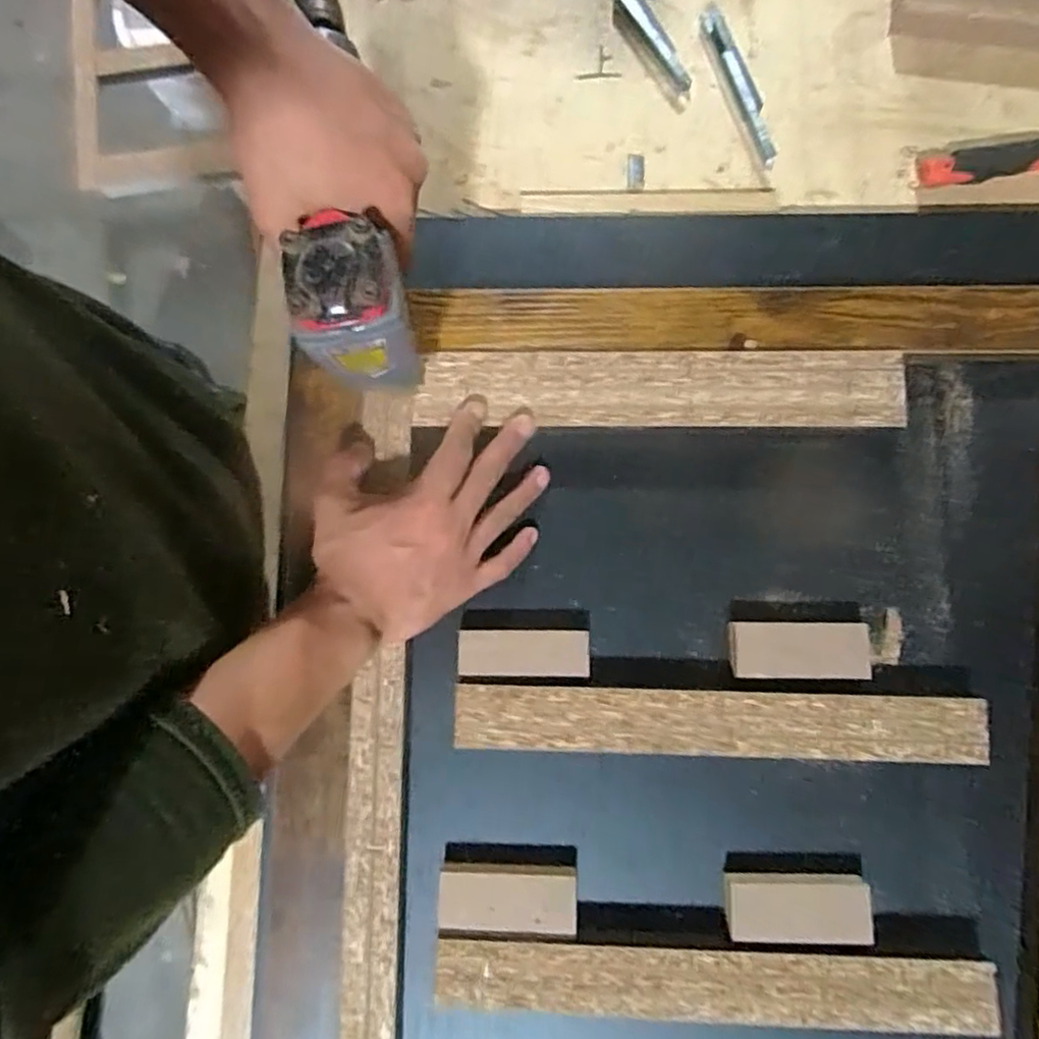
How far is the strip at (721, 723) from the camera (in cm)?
40.0
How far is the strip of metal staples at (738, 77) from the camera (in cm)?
48.6
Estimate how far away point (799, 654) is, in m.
0.402
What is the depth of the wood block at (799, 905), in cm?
38.8
